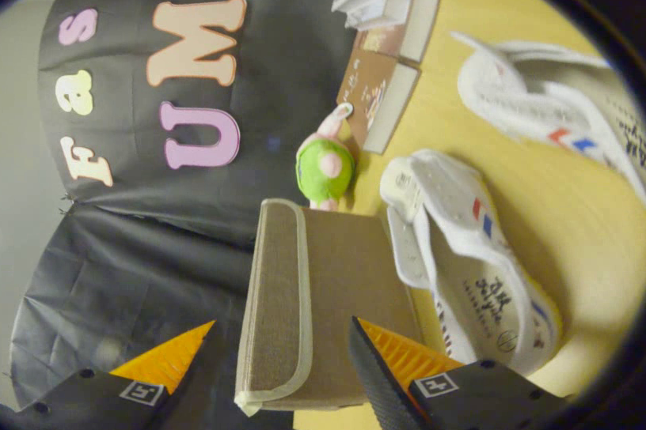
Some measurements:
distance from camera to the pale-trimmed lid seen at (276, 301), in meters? 0.205
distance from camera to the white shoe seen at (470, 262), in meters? 0.145
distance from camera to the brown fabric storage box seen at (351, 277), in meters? 0.247
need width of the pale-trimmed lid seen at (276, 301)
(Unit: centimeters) 5.3
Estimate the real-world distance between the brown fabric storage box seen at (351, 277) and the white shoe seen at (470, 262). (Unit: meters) 0.123
